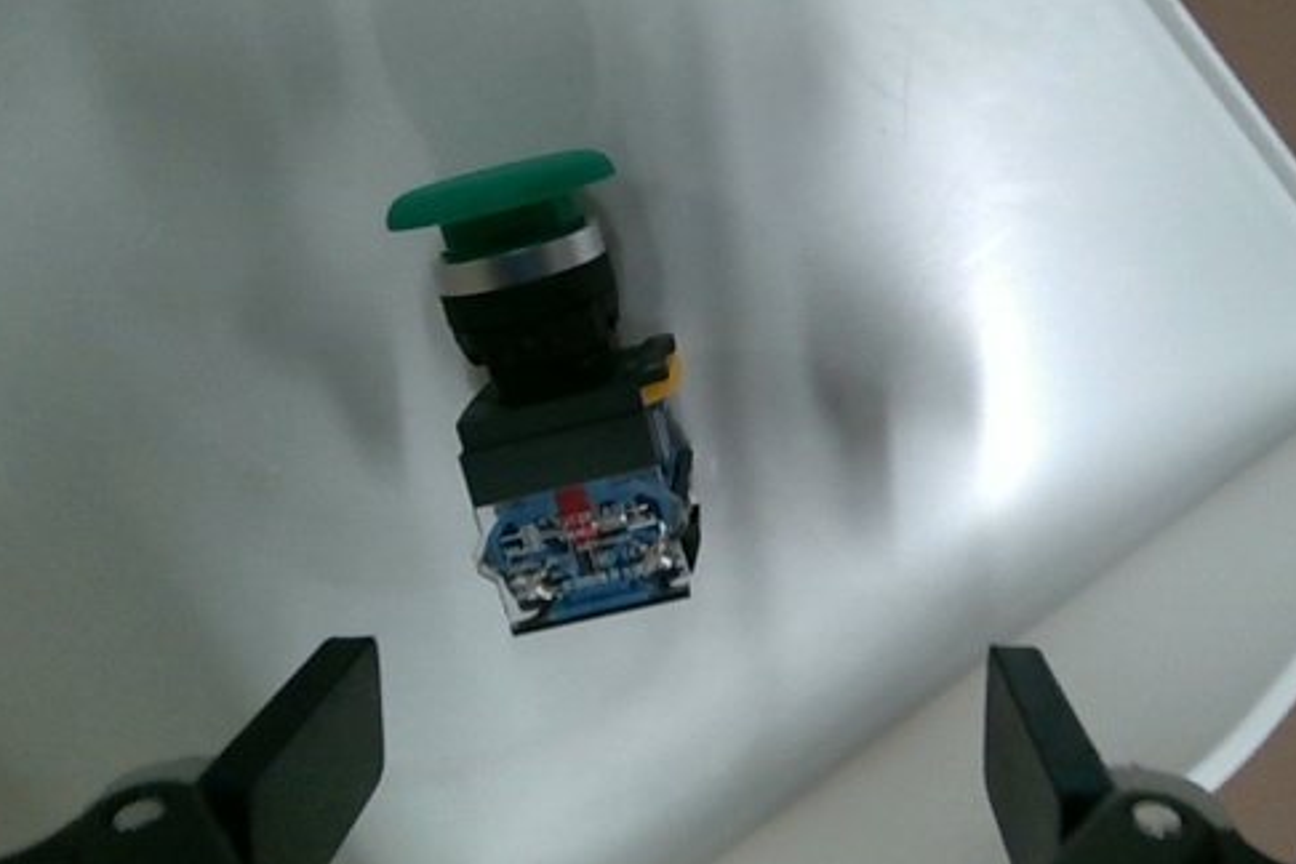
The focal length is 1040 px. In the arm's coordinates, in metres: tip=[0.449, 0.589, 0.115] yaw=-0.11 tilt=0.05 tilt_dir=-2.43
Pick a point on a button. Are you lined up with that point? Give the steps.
Button: at (550, 425)
Going straight down, the gripper lands at: (713, 557)
Error right in the picture: about -0.024 m
Error up in the picture: about 0.038 m
Picture right, in the arm's axes = (cos(yaw), sin(yaw)) = (cos(-0.11), sin(-0.11)) = (0.994, -0.110)
Picture up, in the arm's axes = (-sin(yaw), cos(yaw)) = (0.110, 0.994)
Move = error right * picture right + error up * picture up = -0.024 * (0.994, -0.110) + 0.038 * (0.110, 0.994) = (-0.020, 0.040) m
Goal = tip + move = (0.449, 0.589) + (-0.020, 0.040) = (0.429, 0.629) m
Length of the move = sqrt((-0.020)^2 + 0.040^2) = 0.045 m
Lined up (within 0.02 m)? 0.045 >= 0.02, so no
